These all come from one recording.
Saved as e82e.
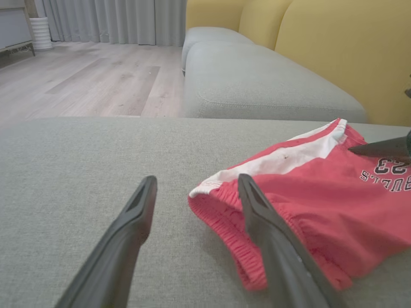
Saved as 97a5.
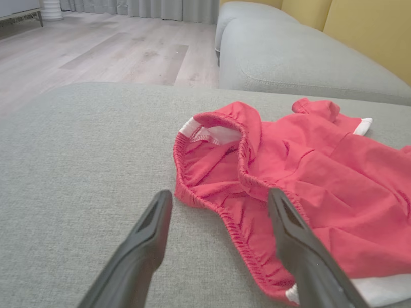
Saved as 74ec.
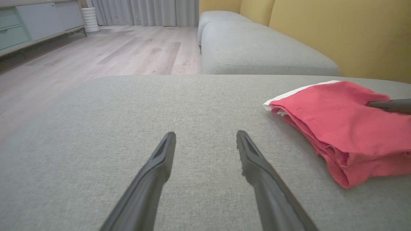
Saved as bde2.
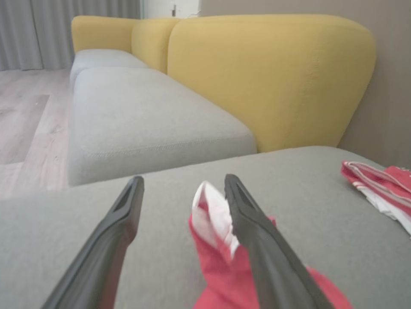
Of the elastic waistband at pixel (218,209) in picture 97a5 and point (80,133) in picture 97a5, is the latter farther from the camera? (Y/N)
Y
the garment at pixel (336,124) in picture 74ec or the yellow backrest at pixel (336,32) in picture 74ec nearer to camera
garment
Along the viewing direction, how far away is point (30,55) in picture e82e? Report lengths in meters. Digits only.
2.38
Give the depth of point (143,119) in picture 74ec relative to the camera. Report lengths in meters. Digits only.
0.25
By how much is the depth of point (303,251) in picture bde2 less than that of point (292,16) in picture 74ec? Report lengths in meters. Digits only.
0.81
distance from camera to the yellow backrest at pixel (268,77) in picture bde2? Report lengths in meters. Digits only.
0.70
